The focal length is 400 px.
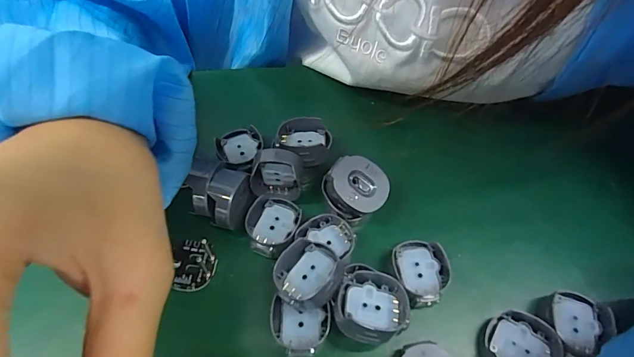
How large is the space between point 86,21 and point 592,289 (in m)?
0.264

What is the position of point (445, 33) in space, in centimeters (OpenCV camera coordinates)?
(5.7, -6.5, 17.6)

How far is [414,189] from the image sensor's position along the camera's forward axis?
209 millimetres

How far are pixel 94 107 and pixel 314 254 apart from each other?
100 mm

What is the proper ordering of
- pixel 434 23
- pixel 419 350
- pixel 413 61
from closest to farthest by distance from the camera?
pixel 419 350, pixel 434 23, pixel 413 61

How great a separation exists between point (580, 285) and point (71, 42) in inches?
9.03

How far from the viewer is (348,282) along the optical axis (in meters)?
0.166

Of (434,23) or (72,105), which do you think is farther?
(434,23)

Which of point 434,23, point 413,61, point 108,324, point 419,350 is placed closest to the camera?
point 108,324

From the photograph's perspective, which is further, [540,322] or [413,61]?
[413,61]

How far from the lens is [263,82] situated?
27.5 cm

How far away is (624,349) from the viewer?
121 millimetres

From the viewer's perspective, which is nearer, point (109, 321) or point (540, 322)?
point (109, 321)

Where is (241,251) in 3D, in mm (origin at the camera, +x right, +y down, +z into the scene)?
(-37, 36, 193)

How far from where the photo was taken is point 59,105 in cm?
12.3

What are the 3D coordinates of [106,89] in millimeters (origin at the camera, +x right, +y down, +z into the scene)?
(-68, -29, 128)

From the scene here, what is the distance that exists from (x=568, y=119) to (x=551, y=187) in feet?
0.130

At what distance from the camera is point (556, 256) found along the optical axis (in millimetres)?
194

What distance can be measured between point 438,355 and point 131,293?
115 millimetres

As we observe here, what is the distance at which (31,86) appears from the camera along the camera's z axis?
121mm

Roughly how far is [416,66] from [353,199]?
3.00 inches

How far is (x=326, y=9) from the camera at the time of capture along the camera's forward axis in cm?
21.1

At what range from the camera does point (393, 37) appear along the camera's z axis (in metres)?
0.199
